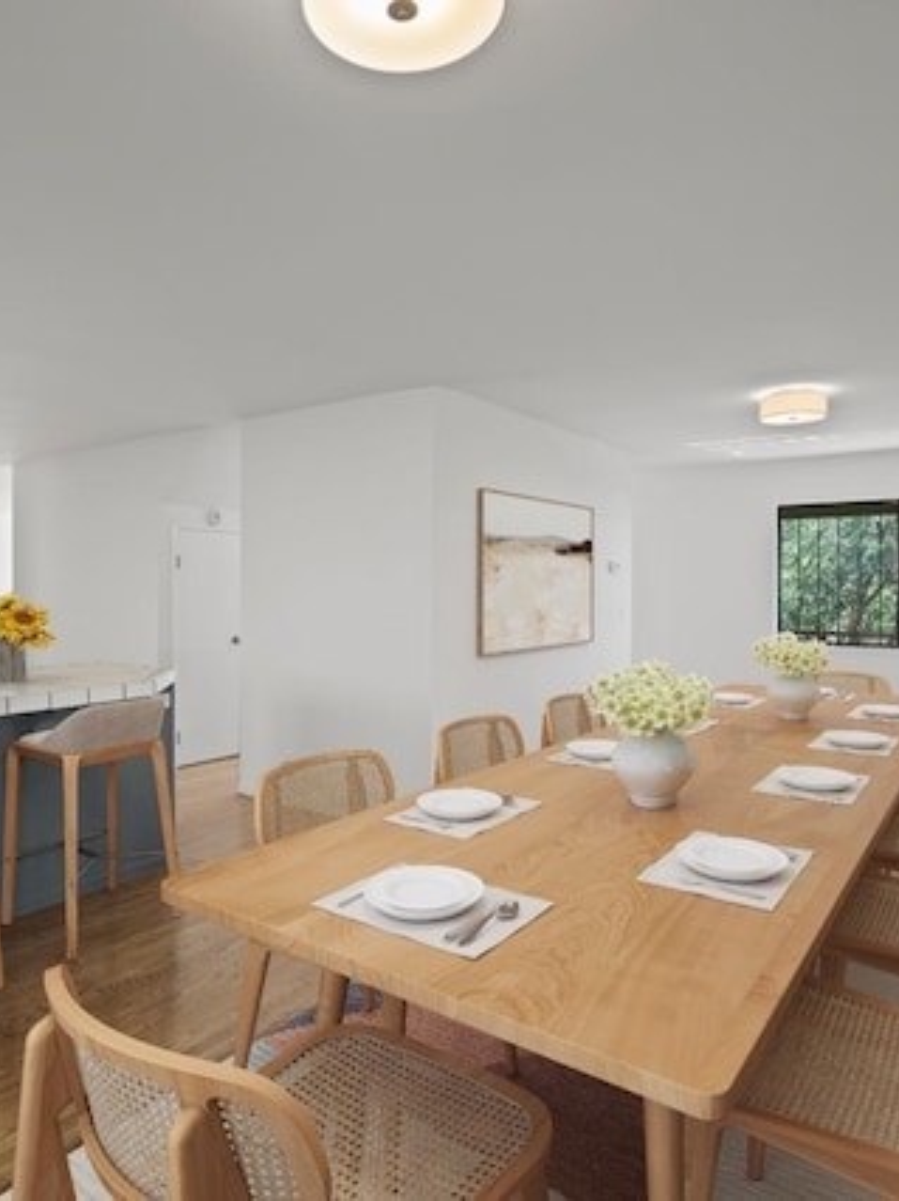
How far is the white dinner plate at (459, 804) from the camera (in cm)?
196.8
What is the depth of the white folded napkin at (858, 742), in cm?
268.0
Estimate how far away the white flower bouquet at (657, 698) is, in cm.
197.9
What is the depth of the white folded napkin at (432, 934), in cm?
137.6
